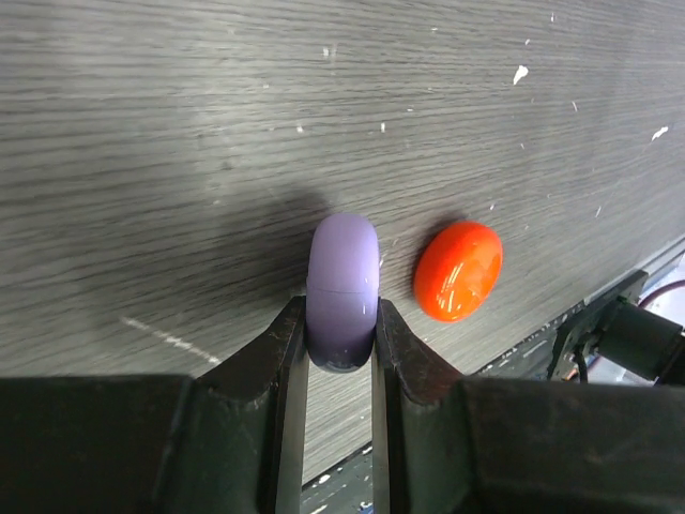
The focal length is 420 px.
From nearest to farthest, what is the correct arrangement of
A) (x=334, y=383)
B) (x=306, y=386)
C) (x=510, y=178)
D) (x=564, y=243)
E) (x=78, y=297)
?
1. (x=78, y=297)
2. (x=306, y=386)
3. (x=334, y=383)
4. (x=510, y=178)
5. (x=564, y=243)

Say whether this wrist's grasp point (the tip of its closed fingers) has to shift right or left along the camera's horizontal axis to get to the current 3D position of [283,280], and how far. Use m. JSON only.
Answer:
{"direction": "left", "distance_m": 0.018}

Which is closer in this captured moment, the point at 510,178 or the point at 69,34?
the point at 69,34

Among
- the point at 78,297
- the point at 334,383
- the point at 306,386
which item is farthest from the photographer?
the point at 334,383

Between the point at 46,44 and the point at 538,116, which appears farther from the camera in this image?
the point at 538,116

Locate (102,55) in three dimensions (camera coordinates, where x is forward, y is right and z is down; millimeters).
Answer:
(87, -50, -43)

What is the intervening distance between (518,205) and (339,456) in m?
0.167

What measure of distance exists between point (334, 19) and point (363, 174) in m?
0.049

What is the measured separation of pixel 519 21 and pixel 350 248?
0.422 ft

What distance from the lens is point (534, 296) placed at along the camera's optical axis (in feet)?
1.001

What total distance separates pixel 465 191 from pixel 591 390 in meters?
0.168

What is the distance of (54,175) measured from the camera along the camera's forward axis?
0.297 feet

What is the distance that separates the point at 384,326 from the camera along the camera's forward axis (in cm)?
11.4

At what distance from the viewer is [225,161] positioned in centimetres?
11.4

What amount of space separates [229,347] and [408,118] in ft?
0.334

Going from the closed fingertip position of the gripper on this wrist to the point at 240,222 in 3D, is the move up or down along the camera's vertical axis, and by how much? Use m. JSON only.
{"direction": "up", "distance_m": 0.028}

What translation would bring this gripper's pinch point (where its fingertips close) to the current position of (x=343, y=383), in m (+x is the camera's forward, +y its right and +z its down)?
(0.045, 0.002, 0.041)

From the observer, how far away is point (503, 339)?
0.301 m

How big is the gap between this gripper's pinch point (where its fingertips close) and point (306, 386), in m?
0.031

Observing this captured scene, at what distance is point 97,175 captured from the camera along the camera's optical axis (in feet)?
0.314

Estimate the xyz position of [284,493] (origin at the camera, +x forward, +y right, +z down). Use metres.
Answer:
(0.084, -0.012, 0.047)

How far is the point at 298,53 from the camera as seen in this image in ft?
0.375

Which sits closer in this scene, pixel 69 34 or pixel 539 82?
pixel 69 34

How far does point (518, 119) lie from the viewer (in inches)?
7.72

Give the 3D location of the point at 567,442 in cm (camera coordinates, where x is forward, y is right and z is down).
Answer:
(3.1, 1.7, 1.4)

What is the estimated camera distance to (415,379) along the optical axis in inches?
3.08
